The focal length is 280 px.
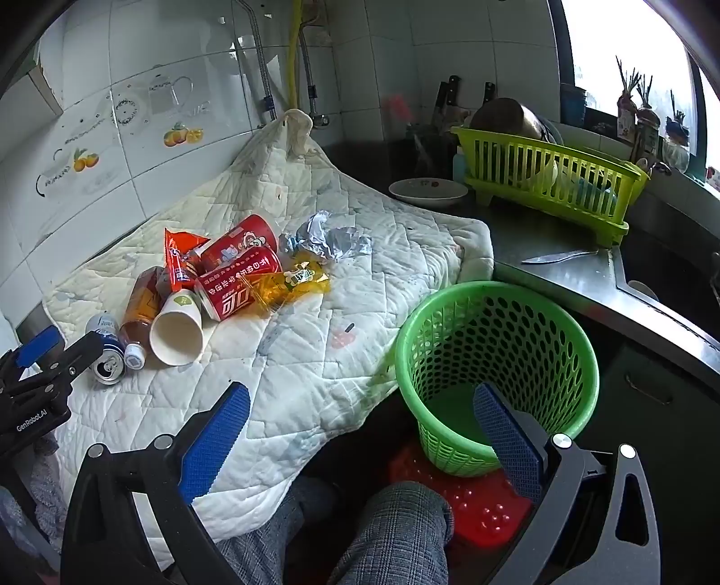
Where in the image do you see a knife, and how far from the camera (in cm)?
(558, 257), 37.5 cm

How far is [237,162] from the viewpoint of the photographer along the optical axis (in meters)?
0.555

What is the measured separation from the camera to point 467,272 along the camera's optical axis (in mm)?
399

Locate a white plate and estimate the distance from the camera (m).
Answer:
[428,191], 0.627 m

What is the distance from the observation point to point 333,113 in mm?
710

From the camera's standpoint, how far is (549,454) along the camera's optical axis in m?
0.060

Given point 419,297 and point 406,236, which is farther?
point 406,236

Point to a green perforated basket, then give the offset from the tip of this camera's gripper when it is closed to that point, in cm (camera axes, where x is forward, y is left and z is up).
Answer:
(495, 338), offset (29.9, -22.9, -1.8)

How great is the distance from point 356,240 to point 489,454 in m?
0.337

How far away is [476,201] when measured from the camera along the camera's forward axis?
0.565m

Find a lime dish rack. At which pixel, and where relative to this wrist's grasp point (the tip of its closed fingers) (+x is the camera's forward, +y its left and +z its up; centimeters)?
[548, 179], offset (28.2, -37.4, 28.7)

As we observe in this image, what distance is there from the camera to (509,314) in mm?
393

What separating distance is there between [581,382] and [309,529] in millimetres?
467

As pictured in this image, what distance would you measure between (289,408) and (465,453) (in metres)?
0.172

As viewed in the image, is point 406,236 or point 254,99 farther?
point 254,99

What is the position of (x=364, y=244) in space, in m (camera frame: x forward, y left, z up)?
(0.415, -0.008, 0.094)

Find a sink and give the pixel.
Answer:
(665, 279)

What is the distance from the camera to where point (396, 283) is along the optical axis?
13.84 inches

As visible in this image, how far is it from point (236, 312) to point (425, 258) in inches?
10.68

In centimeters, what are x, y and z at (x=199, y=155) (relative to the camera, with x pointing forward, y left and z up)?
(50.2, 37.7, 35.5)

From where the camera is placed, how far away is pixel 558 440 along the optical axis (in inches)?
2.40

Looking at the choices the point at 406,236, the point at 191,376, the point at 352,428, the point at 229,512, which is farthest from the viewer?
the point at 406,236
